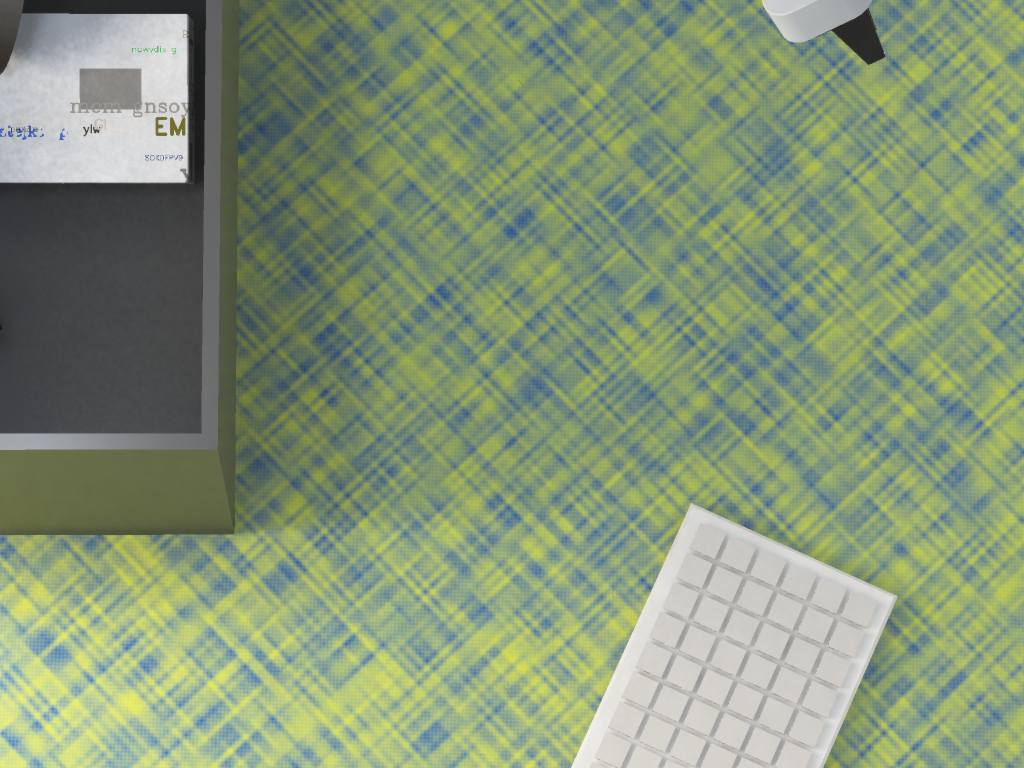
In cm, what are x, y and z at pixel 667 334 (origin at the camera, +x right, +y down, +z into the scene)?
(9.1, -2.9, 209.5)

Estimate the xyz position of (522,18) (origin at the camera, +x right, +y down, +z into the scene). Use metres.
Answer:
(0.006, -0.219, 2.139)

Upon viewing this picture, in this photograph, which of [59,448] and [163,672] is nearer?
[59,448]

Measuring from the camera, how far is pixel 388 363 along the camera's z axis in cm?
208.4

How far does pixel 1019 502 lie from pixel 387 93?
0.44 m

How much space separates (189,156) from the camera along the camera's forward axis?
2048mm

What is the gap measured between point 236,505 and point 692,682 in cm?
28.2

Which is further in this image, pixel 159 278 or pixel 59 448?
pixel 159 278

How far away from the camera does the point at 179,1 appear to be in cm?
213.0

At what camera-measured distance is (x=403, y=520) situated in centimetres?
206.2

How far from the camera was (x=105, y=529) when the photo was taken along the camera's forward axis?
2.04 meters

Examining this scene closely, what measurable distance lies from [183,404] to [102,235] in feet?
0.37

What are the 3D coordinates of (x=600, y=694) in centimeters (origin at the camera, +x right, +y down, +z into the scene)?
(5.1, 17.8, 204.2)

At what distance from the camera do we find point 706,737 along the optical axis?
6.640 ft

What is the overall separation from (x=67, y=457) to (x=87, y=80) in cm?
27.8

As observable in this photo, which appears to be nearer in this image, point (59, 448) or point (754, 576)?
point (59, 448)

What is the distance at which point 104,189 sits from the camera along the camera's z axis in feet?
6.89

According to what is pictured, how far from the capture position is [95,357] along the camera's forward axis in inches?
81.73

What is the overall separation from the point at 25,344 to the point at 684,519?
1.300 feet

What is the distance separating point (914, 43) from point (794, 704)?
1.350 ft

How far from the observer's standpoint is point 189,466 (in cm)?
188.2
